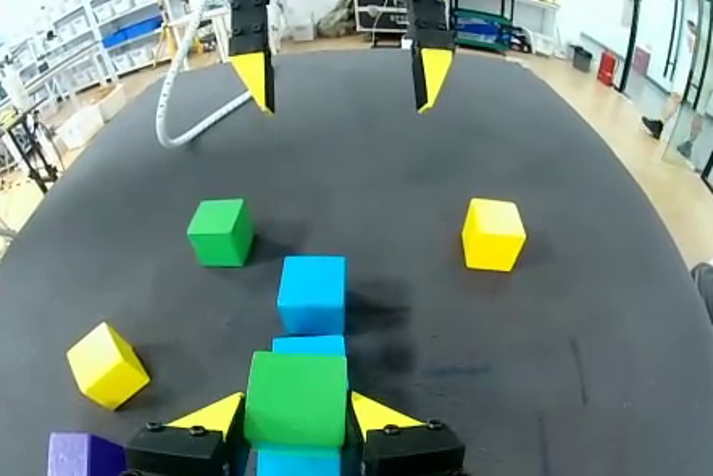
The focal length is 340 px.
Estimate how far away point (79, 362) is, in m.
0.143
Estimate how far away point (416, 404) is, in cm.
14.4
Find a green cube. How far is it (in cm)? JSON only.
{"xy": [294, 391], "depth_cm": 9.8}
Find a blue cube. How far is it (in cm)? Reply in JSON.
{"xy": [313, 284], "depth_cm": 15.8}
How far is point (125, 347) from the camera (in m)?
0.164
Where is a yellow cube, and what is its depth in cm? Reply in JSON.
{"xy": [492, 233], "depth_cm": 16.7}
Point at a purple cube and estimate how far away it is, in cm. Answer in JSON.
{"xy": [87, 463], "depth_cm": 10.9}
